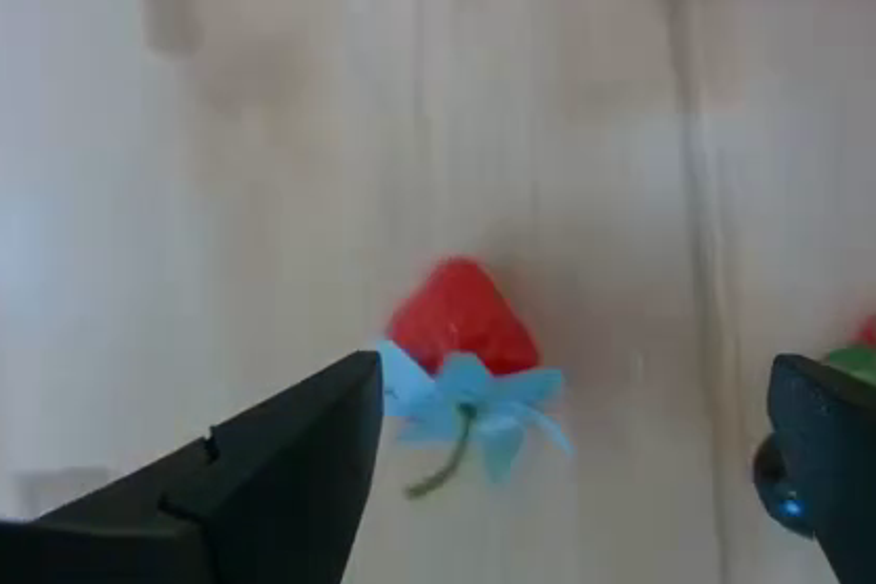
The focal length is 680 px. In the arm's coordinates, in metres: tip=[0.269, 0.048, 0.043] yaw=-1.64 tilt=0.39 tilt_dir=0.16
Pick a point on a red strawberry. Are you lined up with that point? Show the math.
Red strawberry: pixel (456, 318)
Where the gripper would land: (581, 352)
Gap right in the image ≈ -0.026 m
Gap up in the image ≈ 0.009 m
Image right, in the arm's axes = (cos(yaw), sin(yaw)) = (cos(-1.64), sin(-1.64)) = (-0.069, -0.998)
Image up, in the arm's axes = (-sin(yaw), cos(yaw)) = (0.998, -0.069)
Move = gap right × image right + gap up × image up = -0.026 × (-0.069, -0.998) + 0.009 × (0.998, -0.069) = (0.011, 0.025) m
New position = tip + move = (0.269, 0.048) + (0.011, 0.025) = (0.280, 0.073) m
Distance to move = √(0.011² + 0.025²) = 0.027 m
Lined up (within 0.02 m)? 0.027 ≥ 0.02, so no
